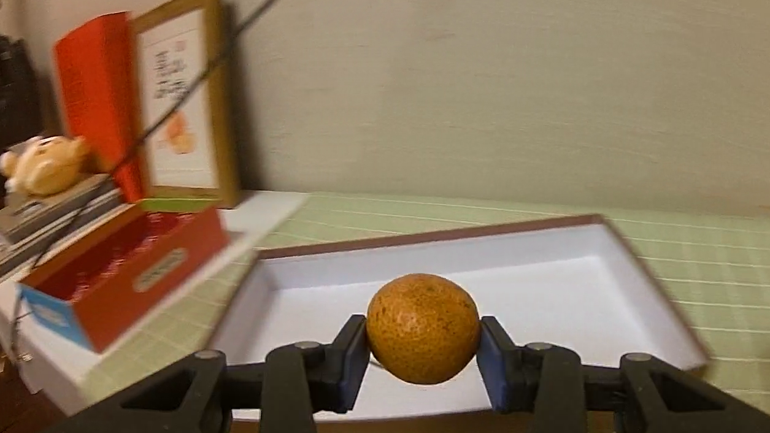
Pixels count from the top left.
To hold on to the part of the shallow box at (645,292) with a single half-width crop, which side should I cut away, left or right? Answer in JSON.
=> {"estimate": "left"}
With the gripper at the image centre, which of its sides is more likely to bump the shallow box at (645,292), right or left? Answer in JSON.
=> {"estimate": "right"}
